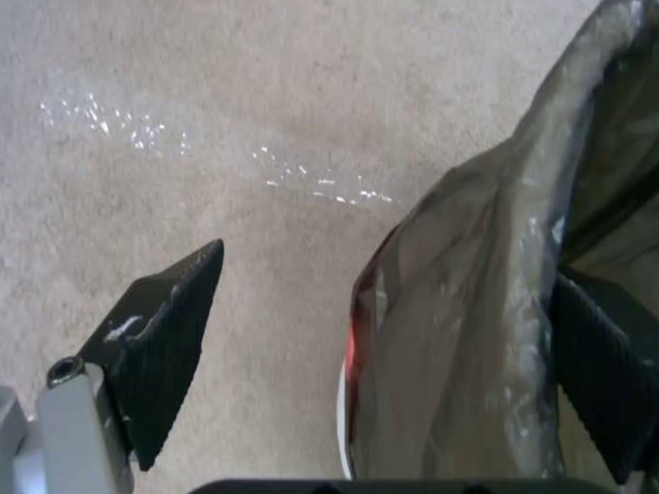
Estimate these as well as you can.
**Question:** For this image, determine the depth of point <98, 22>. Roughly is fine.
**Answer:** approx. 304 millimetres

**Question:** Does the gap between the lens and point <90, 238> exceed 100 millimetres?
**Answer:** yes

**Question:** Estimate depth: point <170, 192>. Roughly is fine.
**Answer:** approx. 287 millimetres

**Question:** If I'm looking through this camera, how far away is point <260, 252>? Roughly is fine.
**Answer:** approx. 297 millimetres

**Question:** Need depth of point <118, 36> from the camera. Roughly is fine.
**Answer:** approx. 306 millimetres

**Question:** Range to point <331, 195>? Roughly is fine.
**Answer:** approx. 327 millimetres

